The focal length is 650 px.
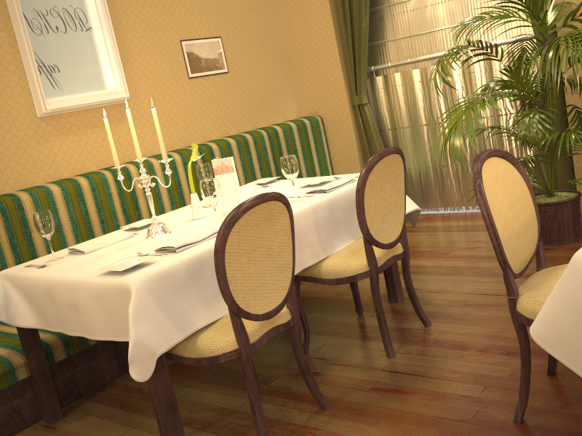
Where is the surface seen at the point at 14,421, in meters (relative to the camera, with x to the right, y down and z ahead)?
(-1.27, 0.94, 3.06)

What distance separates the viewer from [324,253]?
3081 mm

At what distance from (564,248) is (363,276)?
1.72 m

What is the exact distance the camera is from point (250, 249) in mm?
2356

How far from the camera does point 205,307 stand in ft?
8.21

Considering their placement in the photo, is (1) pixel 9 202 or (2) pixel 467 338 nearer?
(2) pixel 467 338

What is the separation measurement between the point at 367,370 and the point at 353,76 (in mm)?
3306

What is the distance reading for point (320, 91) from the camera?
5.85m

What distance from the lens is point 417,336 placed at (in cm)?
317

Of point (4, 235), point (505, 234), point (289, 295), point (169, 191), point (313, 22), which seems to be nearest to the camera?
point (505, 234)

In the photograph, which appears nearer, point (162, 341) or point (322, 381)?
point (162, 341)

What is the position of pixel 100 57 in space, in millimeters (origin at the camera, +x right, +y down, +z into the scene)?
(-1302, -1100, 4455)

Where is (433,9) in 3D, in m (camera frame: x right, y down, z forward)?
(1.16, -1.71, 5.19)

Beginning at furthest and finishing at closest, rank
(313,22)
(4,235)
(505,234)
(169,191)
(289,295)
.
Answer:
(313,22)
(169,191)
(4,235)
(289,295)
(505,234)

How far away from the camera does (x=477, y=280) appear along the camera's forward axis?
12.3ft

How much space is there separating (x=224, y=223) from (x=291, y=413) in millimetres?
946

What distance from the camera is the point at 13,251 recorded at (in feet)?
12.2

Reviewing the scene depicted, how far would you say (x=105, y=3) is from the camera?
432 cm

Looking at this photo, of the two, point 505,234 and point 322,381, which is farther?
point 322,381

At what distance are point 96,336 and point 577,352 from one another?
173 cm

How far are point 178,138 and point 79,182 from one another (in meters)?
1.00

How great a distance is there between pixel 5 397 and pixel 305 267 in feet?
4.90

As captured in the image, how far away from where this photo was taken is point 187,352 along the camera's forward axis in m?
2.44
